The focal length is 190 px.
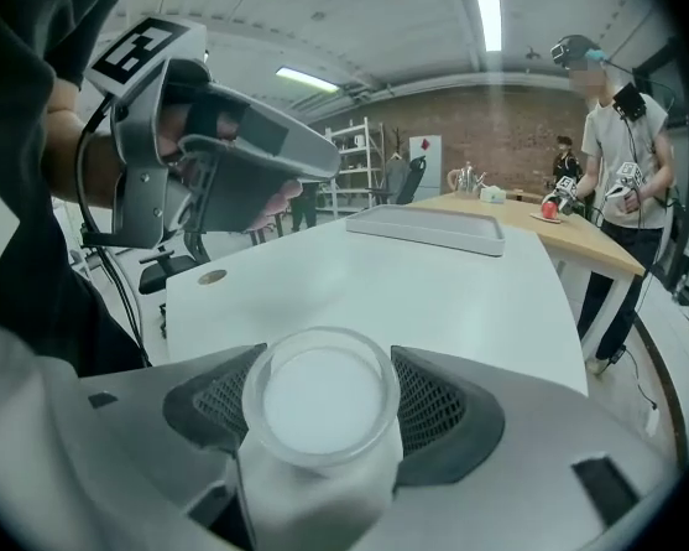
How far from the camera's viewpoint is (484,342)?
0.165 meters

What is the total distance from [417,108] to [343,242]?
154.32 inches

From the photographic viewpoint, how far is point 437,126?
2.612 m

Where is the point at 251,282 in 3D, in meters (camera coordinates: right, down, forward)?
(-0.153, 0.014, 0.289)

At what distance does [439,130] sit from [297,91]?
2888mm

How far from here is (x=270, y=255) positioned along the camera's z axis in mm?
385

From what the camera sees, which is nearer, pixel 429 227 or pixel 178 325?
pixel 178 325

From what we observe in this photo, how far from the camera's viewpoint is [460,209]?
74.7cm

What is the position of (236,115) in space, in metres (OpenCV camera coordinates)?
(-0.062, -0.094, 0.077)

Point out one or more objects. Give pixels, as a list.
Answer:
- cup [320, 410]

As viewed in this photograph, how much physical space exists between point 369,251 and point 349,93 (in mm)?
4233

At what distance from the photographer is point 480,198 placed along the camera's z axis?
101.4 cm

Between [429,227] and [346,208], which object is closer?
[429,227]

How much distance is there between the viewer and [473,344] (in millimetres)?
165

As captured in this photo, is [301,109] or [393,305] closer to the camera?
[393,305]

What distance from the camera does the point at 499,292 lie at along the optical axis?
0.229m

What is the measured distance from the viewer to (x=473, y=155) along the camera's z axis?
98.85 inches

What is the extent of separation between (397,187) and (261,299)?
3.439m
